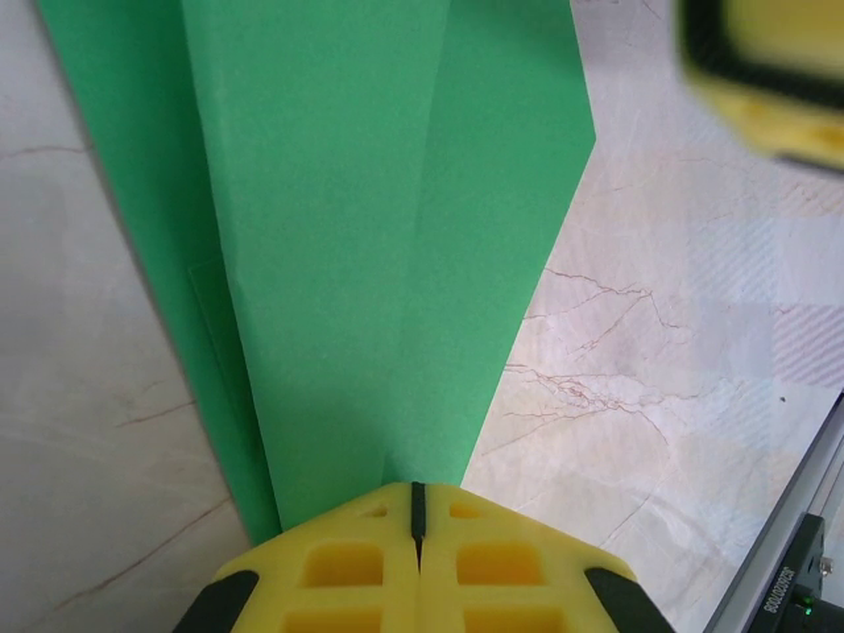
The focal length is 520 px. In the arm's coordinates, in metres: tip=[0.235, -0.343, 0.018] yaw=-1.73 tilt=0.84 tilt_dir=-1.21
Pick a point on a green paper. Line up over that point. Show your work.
Green paper: at (121, 46)
Spot straight below the gripper: (402, 506)
Offset right in the image ≈ -0.044 m
Offset up in the image ≈ 0.069 m
Image right, in the arm's axes = (cos(yaw), sin(yaw)) = (cos(-1.73), sin(-1.73)) = (-0.159, -0.987)
Image up, in the arm's axes = (-sin(yaw), cos(yaw)) = (0.987, -0.159)
Move = offset right · image right + offset up · image up = -0.044 · (-0.159, -0.987) + 0.069 · (0.987, -0.159) = (0.075, 0.032) m
New position = tip + move = (0.235, -0.343) + (0.075, 0.032) = (0.310, -0.311) m
Length of the move = √(0.075² + 0.032²) = 0.082 m
Lined up to begin with (within 0.02 m)? 0.082 ≥ 0.02, so no
